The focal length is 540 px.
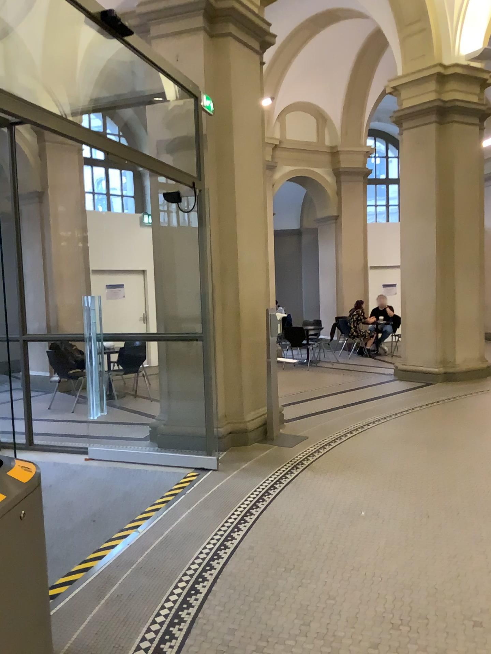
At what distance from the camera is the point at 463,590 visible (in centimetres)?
272

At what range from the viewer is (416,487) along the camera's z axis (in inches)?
159

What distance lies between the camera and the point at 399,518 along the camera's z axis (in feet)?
11.7

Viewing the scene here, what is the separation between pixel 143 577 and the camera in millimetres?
2943

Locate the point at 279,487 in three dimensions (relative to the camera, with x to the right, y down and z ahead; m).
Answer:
(0.25, 1.25, 4.16)

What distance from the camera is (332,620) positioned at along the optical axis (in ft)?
8.28

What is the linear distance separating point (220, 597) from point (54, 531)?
137 cm

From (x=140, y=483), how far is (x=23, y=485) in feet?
9.30

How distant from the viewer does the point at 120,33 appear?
3.48 meters

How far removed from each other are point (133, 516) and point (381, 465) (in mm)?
2089

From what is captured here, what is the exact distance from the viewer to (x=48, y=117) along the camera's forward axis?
9.21 ft

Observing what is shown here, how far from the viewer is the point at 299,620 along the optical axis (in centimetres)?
254

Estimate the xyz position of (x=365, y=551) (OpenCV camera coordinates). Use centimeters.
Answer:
(69, 131, 313)

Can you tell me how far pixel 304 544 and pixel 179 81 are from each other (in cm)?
365

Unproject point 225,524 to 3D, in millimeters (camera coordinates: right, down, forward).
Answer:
(-141, 1303, 3562)

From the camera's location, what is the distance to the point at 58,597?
109 inches
